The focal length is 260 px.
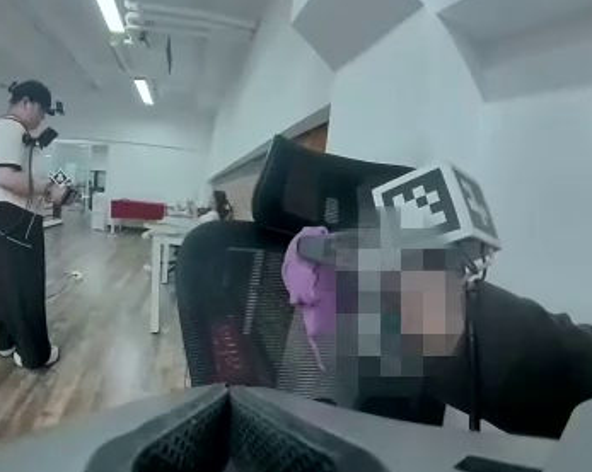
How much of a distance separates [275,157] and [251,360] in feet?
0.958

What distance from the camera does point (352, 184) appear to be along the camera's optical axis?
448 millimetres

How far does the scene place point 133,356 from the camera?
56.14 inches

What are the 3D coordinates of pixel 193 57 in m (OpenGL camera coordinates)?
(-1.461, 2.937, -3.505)

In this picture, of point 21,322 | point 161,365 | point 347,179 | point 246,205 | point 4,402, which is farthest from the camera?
point 246,205

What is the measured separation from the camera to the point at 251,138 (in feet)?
7.370

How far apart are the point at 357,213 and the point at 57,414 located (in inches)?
63.25

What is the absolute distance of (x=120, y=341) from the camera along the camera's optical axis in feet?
5.037

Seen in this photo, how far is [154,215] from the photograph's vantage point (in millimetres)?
4525

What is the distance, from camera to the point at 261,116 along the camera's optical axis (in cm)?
200.0

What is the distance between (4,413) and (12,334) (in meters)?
0.517

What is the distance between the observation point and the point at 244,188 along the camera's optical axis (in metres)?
2.936

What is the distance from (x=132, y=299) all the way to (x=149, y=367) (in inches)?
44.34

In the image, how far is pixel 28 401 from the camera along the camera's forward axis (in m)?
0.713

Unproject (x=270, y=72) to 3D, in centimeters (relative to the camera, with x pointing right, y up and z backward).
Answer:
(-14.6, 131.2, -191.2)

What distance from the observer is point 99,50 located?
3004mm

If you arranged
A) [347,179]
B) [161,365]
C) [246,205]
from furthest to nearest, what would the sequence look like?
[246,205], [161,365], [347,179]

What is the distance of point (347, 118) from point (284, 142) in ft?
1.695

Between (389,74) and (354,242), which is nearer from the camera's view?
(354,242)

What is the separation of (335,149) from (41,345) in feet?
6.341

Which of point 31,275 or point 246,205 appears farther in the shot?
point 246,205

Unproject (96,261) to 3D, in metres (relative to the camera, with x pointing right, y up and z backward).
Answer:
(-2.792, -0.321, -2.906)

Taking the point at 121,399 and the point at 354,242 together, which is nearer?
the point at 354,242
